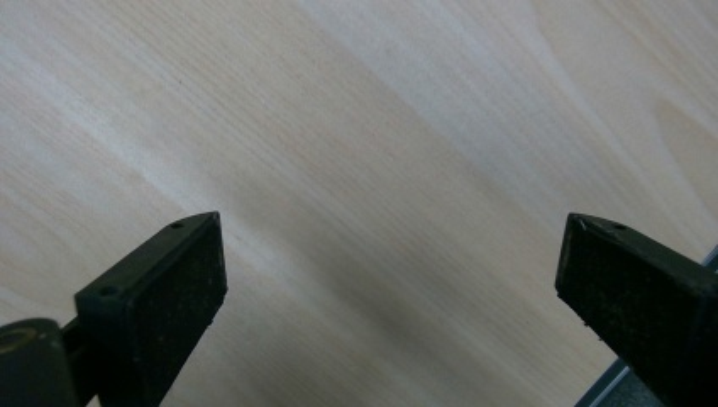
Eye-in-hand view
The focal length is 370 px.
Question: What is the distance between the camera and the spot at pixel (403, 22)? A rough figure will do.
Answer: Approx. 0.13 m.

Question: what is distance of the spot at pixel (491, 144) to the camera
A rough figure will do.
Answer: Approx. 0.14 m.

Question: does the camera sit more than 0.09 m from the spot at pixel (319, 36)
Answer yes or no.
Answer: Yes.

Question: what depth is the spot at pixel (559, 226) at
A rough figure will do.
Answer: Approx. 0.14 m.

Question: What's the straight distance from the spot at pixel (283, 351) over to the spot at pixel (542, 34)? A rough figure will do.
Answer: Approx. 0.15 m.

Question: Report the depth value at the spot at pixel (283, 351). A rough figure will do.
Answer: Approx. 0.14 m.

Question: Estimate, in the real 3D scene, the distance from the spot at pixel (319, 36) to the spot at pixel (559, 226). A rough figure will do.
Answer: Approx. 0.11 m.

